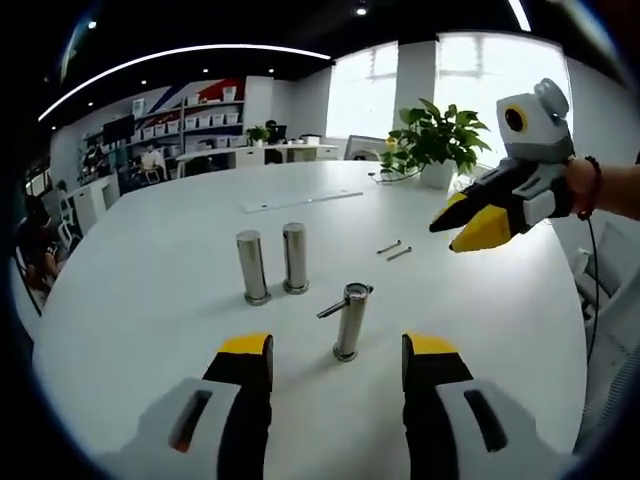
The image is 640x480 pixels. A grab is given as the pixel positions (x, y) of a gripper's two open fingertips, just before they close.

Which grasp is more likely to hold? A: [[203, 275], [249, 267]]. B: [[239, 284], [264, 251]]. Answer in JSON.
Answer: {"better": "B", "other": "finger_hits_object"}

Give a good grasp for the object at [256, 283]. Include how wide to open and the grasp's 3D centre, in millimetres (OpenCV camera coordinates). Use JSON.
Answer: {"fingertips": [[229, 271], [276, 264]], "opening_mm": 42, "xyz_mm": [-69, 20, 171]}

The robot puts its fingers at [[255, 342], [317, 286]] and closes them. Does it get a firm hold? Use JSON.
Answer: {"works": false, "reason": "misses"}

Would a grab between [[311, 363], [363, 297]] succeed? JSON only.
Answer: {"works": true}

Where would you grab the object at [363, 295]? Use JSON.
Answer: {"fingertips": [[338, 293], [354, 368]]}

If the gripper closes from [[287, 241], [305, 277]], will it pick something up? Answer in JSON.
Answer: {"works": true}

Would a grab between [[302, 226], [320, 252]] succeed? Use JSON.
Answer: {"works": false, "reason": "slips"}

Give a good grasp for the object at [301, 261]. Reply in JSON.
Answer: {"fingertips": [[275, 259], [313, 255]]}

